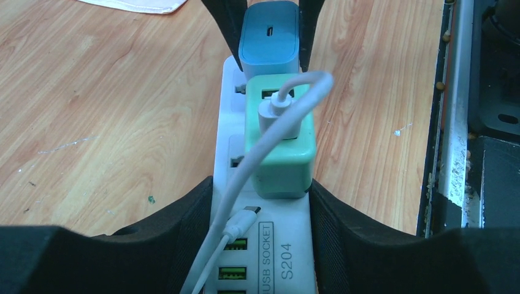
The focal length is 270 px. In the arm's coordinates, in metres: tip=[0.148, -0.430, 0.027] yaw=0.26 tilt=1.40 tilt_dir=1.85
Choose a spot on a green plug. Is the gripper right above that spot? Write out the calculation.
Green plug: pixel (282, 176)
Where the gripper would land: (263, 182)
Offset right in the image: about 0.012 m
Offset up in the image: about -0.019 m (measured parallel to the ground, though from here the point appears above the landing spot)
Image right, in the arm's axes = (cos(yaw), sin(yaw)) = (cos(0.26), sin(0.26)) = (0.966, 0.257)
Image up, in the arm's axes = (-sin(yaw), cos(yaw)) = (-0.257, 0.966)
Move = offset right * image right + offset up * image up = 0.012 * (0.966, 0.257) + (-0.019) * (-0.257, 0.966) = (0.016, -0.015) m
New position = tip + move = (0.148, -0.430) + (0.016, -0.015) = (0.164, -0.445) m
Distance to move = sqrt(0.016^2 + (-0.015)^2) = 0.022 m
Lined up (within 0.02 m)? 0.022 >= 0.02, so no
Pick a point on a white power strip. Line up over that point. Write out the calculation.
White power strip: pixel (276, 258)
Where the gripper would land: (263, 182)
Offset right in the image: about 0.008 m
Offset up in the image: about -0.043 m
Image right, in the arm's axes = (cos(yaw), sin(yaw)) = (cos(0.26), sin(0.26)) = (0.966, 0.257)
Image up, in the arm's axes = (-sin(yaw), cos(yaw)) = (-0.257, 0.966)
Move = offset right * image right + offset up * image up = 0.008 * (0.966, 0.257) + (-0.043) * (-0.257, 0.966) = (0.019, -0.039) m
New position = tip + move = (0.148, -0.430) + (0.019, -0.039) = (0.167, -0.469) m
Distance to move = sqrt(0.019^2 + (-0.039)^2) = 0.043 m
Already lined up (within 0.02 m)? 0.043 >= 0.02, so no
